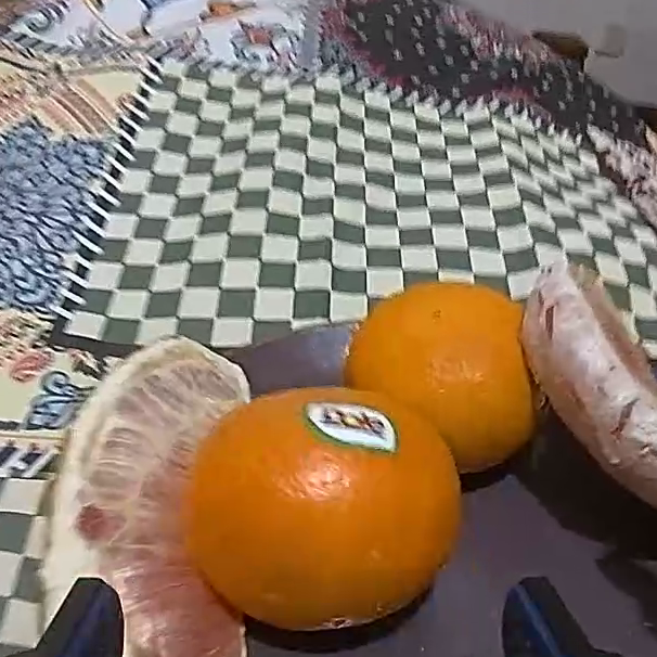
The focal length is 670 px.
Estimate the width of the stickered orange located at (323,520): is it below 0.03 m? no
hey, in this photo is the stickered orange located at (323,520) on the left or right side of the pomelo wedge located at (142,520)? right
